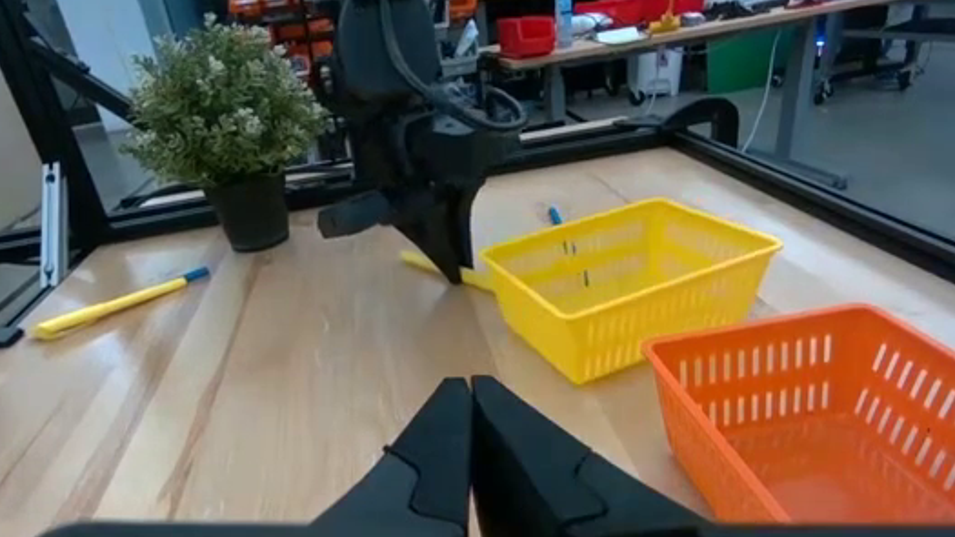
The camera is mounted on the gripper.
Along the direction of approach, how far does the yellow basket at column 626, row 277 lie ahead of the tips (m)?
About 0.315 m
Tell me whether the orange basket at column 824, row 412 sits left of the fingers.
No
What's the along-axis gap between the gripper tips and the orange basket at column 824, row 412 (m)?
About 0.153 m
